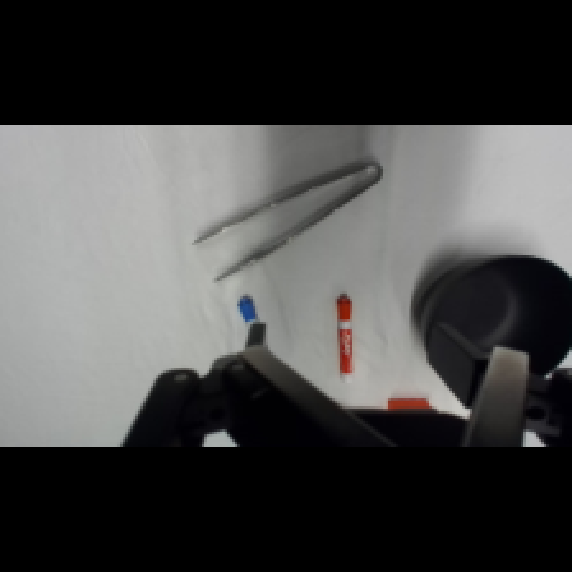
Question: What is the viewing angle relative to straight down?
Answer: 17°

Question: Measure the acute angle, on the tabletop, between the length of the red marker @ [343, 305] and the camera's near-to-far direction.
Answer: 5°

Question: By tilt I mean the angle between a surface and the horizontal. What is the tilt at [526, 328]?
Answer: 43°

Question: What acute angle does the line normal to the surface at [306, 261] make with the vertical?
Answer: 0°

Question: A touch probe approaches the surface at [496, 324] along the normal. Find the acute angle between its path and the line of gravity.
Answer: 3°

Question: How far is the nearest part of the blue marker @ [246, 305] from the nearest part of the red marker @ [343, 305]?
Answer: 109 millimeters

